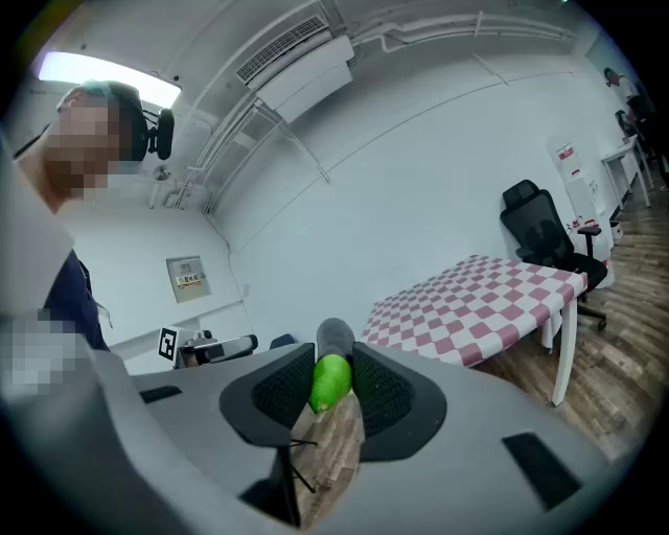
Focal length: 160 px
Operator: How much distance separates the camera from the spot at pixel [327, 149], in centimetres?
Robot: 143.9cm
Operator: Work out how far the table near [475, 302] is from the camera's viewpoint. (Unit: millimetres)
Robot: 564mm
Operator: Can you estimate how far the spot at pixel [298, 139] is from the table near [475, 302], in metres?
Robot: 2.145m
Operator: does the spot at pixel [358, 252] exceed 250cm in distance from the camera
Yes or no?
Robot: no
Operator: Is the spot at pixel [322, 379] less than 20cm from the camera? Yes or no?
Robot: yes
